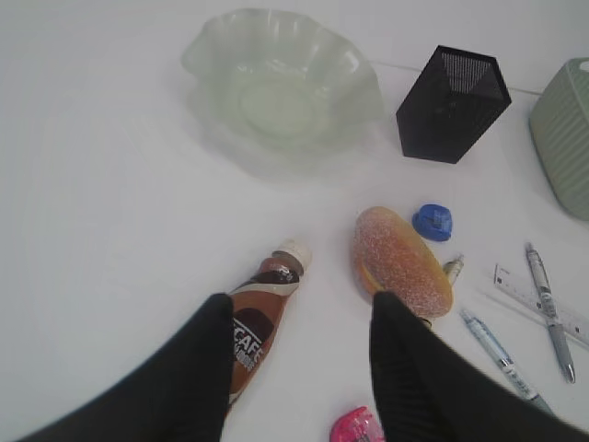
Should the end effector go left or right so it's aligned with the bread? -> right
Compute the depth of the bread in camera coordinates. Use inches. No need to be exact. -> approximately 15 inches
